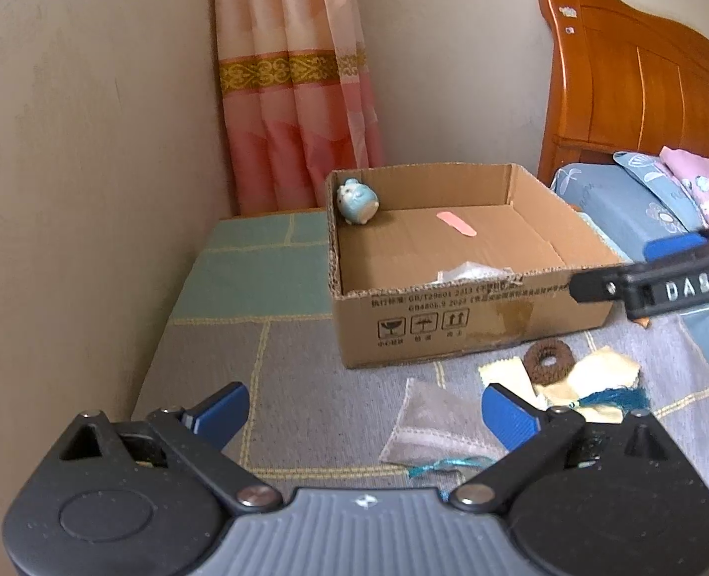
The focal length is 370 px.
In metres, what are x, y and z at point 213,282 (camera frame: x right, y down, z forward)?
(-0.157, -0.007, 0.395)

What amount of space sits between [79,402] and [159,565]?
252 millimetres

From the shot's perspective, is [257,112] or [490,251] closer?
[490,251]

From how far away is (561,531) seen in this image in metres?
0.04

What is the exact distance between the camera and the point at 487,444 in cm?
22.0

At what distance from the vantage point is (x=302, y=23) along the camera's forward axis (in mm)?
563

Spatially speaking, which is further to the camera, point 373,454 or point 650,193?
point 650,193

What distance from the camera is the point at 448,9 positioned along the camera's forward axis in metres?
0.86

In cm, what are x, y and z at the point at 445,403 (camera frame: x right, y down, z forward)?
(6.5, 8.2, 25.0)

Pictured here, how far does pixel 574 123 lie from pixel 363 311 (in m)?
1.08

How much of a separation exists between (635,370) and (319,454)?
0.864ft

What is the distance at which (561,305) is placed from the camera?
27.5 centimetres

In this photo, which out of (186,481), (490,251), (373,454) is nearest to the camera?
(186,481)

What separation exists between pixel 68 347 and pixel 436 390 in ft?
0.91

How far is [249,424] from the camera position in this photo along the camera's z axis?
0.26 m

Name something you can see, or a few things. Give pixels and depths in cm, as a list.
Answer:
- pink strip [456,223]: 43.8 cm
- patchwork-covered tabletop [291,403]: 27.2 cm
- teal tassel [614,403]: 22.9 cm
- cream cloth [602,370]: 25.3 cm
- cardboard box [450,323]: 27.1 cm
- grey cloth pouch [432,430]: 23.0 cm

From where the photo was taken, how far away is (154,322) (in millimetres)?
351

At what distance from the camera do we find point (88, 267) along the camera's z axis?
24.9 cm
